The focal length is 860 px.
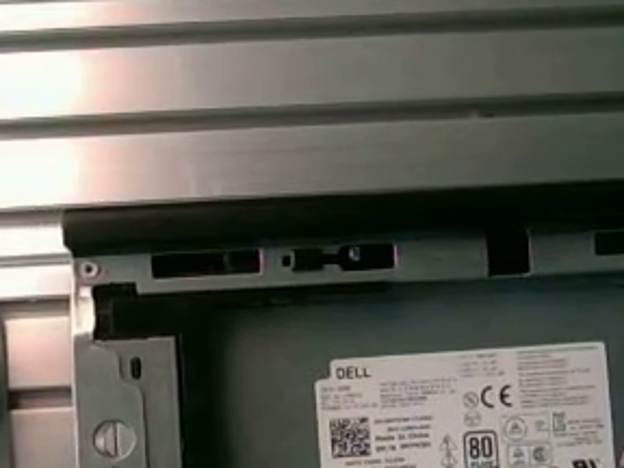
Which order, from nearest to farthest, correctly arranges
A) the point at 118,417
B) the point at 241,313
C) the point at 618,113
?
1. the point at 118,417
2. the point at 241,313
3. the point at 618,113

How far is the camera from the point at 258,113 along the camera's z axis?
1.298 ft

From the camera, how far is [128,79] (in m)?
0.387

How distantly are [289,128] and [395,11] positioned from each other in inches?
2.86

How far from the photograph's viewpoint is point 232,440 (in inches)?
8.45

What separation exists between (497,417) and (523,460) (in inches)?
0.52

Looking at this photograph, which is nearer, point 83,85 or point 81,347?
point 81,347

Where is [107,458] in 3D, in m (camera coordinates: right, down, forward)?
(-0.049, 0.053, 0.197)

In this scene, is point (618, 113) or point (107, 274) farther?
point (618, 113)

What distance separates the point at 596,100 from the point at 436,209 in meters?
0.231

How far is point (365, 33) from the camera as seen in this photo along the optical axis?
40.9 centimetres

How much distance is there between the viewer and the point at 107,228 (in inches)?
8.07

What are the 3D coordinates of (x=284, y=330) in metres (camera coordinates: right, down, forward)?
(-0.007, 0.025, 0.222)

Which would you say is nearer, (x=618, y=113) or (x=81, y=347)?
(x=81, y=347)

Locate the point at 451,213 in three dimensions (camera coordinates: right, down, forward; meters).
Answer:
(0.033, -0.004, 0.221)

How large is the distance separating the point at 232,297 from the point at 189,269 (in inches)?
0.54

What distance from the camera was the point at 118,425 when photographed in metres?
0.199

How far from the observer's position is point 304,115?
39.9 centimetres

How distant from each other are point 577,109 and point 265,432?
26.4 cm

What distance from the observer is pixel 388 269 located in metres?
0.220

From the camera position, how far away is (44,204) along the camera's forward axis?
372mm

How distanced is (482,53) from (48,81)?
0.196 m

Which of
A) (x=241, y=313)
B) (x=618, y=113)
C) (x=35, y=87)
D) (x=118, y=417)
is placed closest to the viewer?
(x=118, y=417)
